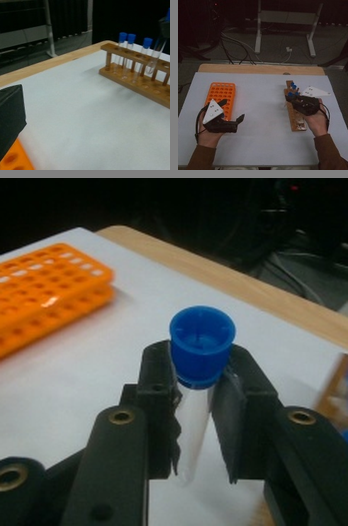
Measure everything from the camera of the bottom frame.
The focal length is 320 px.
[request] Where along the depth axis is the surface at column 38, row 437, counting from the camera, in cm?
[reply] 27.1 cm
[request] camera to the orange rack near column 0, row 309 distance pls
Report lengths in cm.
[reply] 32.5 cm
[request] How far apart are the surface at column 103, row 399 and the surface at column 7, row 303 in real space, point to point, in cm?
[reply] 15.1 cm
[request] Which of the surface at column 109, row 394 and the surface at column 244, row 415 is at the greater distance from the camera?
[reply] the surface at column 109, row 394
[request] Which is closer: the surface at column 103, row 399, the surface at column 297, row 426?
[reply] the surface at column 297, row 426
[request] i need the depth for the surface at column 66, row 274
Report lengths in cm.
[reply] 38.7 cm
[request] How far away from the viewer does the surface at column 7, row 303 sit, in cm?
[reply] 33.3 cm
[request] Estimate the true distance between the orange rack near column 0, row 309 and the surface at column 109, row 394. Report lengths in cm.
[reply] 14.9 cm
